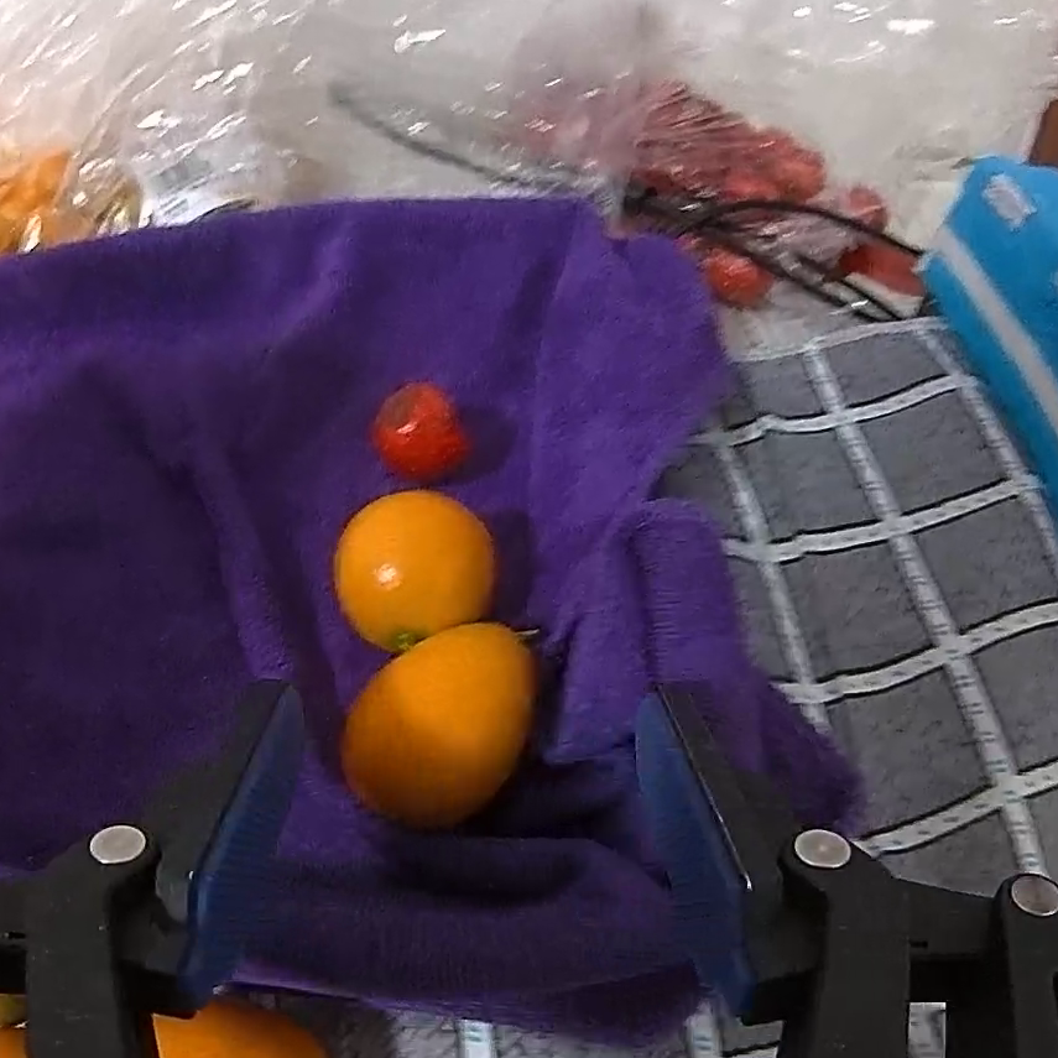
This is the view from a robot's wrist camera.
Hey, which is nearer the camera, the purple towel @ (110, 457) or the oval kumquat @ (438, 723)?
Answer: the oval kumquat
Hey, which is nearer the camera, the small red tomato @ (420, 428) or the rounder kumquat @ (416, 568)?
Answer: the rounder kumquat
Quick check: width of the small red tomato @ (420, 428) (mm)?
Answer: ~23 millimeters
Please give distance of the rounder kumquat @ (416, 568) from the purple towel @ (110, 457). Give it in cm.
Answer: ~11.1 centimeters
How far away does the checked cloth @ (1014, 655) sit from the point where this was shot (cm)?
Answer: ~14.6 centimeters
